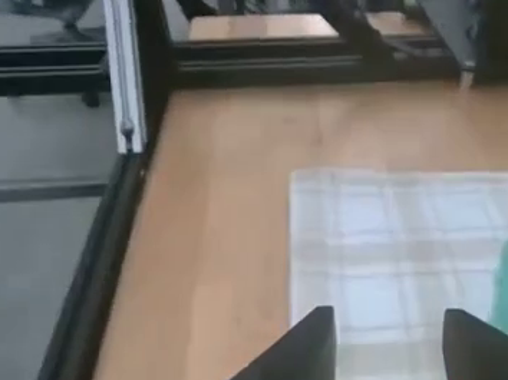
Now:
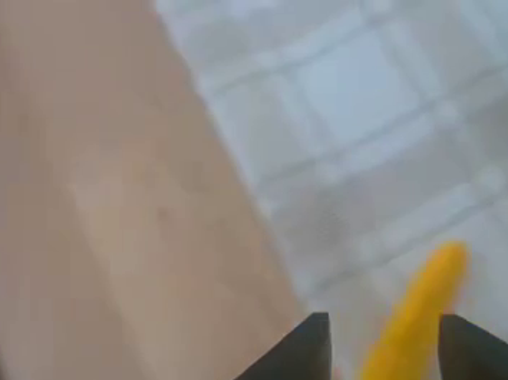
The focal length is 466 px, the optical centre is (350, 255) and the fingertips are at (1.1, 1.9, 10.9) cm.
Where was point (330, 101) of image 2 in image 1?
[356, 302]
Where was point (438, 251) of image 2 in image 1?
out of view
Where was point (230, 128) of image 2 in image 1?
[296, 292]
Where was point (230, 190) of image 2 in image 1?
[280, 323]
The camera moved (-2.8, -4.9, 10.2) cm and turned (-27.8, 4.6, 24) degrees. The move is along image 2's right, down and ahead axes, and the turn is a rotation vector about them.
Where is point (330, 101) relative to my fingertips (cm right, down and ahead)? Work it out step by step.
Match in image 1: (356, 302)
Lens distortion: small
Without the rotation = (356, 302) rotated by (27.8, -4.6, -24) degrees = (288, 74)
Disparity in x = 288 − 330 = -42 px
Pixels from centre = 288 − 350 = -62 px
Depth = (focal length × move right − pixels from centre × move ahead) / disparity = (466 × (-2.8) − (-62) × 10.2) / (-42) = (-1304.8 − (-632.4)) / (-42) = -672.4 / (-42) = 16.0 cm
Right of the camera = (x − centre x) × depth / focal length = (330 − 350) × 16.0 / 466 = -0.7 cm
Down from the camera = (y − centre y) × depth / focal length = (101 − 255) × 16.0 / 466 = -5.3 cm
From the fingertips = (right, down, depth) − fingertips = (-0.7, -5.3, 16.0) − (1.1, 1.9, 10.9) = (-1.8, -7.2, 5.1) cm
If I closed now, would that point be between the fingertips? no
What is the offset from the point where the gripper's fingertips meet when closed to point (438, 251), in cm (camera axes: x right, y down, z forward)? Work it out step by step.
Match in image 1: out of view, so can't triangulate
Estimated depth ≈ 14.3 cm
Right of the camera = (x − centre x) × depth / focal length = (438 − 350) × 14.3 / 466 = 2.7 cm
Down from the camera = (y − centre y) × depth / focal length = (251 − 255) × 14.3 / 466 = -0.1 cm
From the fingertips = (right, down, depth) − fingertips = (2.7, -0.1, 14.3) − (1.1, 1.9, 10.9) = (1.6, -2.0, 3.4) cm
If I closed now, would that point be between the fingertips? no
